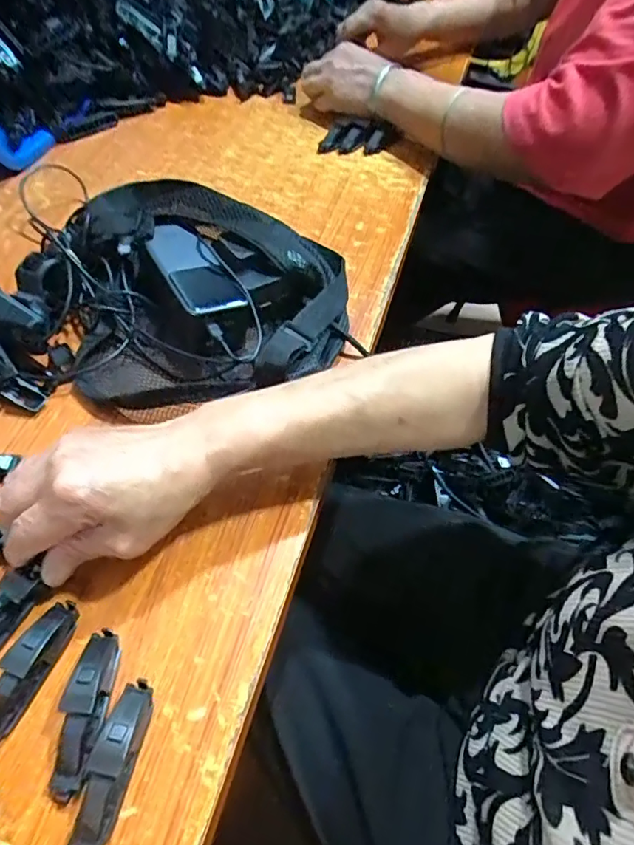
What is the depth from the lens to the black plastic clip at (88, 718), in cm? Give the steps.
Opposite edges: (103, 630), (57, 802)
Physical span across the line of sight: about 9.6 cm
Span in the image = sqrt((103 - 57)^2 + (802 - 630)^2) = 178 px
Focal length: about 540 px
Depth = focal length * physical span / span in the image = 540 * 9.6 / 178 = 29.1 cm
